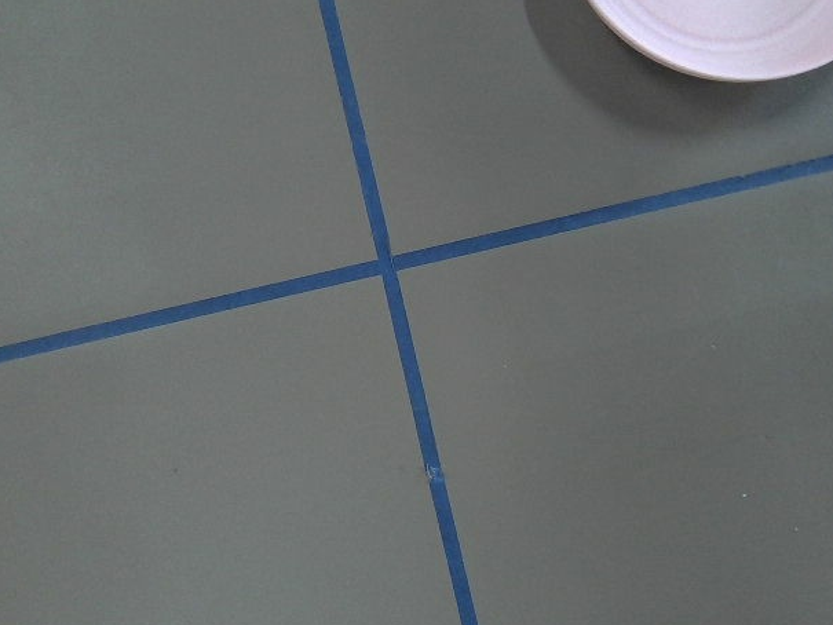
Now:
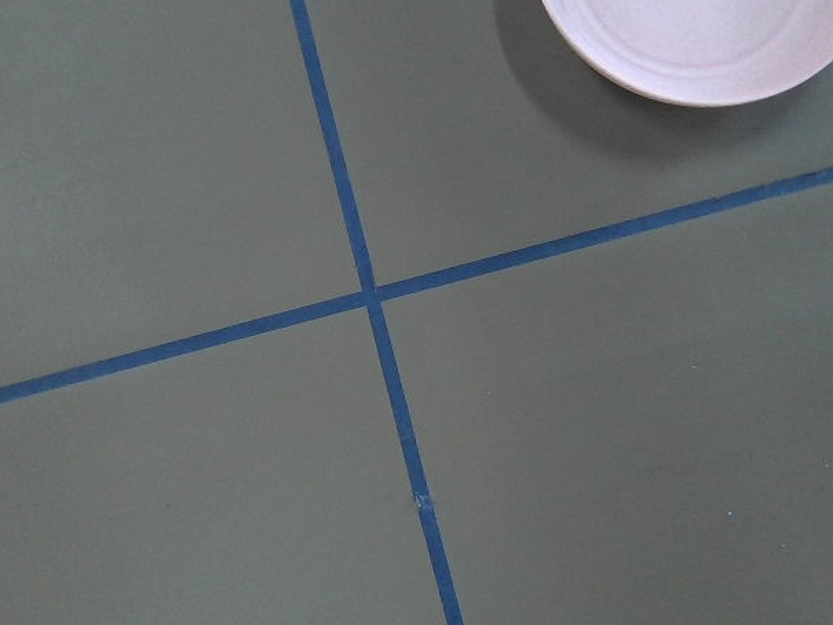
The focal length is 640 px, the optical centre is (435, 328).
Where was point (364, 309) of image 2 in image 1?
[379, 277]
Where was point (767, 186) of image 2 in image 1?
[793, 166]
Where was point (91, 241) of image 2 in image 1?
[102, 200]
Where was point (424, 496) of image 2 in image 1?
[436, 468]
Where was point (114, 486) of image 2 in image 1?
[120, 450]
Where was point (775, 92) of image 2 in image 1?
[807, 69]
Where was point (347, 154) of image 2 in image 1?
[367, 119]
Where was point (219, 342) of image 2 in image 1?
[231, 306]
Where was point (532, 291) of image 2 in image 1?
[551, 265]
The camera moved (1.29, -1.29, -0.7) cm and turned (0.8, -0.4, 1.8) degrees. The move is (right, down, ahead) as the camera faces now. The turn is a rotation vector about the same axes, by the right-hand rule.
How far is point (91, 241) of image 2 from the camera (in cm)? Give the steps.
Match in image 1: (102, 200)
Lens distortion: small
Corrected for the turn = (102, 200) rotated by (-0.8, 0.4, -1.8) degrees = (105, 220)
Disparity in y = 220 - 241 = -21 px
Pixels from centre = 220 - 328 = -108 px
Depth = (focal length * move down - pixels from centre * move ahead) / disparity = (640 * (-1.29) - (-108) * (-0.7)) / (-21) = (-825.6 - 75.6) / (-21) = -901.2 / (-21) = 42.9 cm
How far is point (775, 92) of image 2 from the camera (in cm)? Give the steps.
Match in image 1: (807, 69)
Lens distortion: small
Corrected for the turn = (807, 69) rotated by (-0.8, 0.4, -1.8) degrees = (803, 67)
Disparity in x = 803 - 775 = 28 px
Pixels from centre = 803 - 435 = 368 px
Depth = (focal length * move right - pixels from centre * move ahead) / disparity = (640 * 1.29 - 368 * (-0.7)) / 28 = (825.6 - (-257.6)) / 28 = 1083.2 / 28 = 38.7 cm
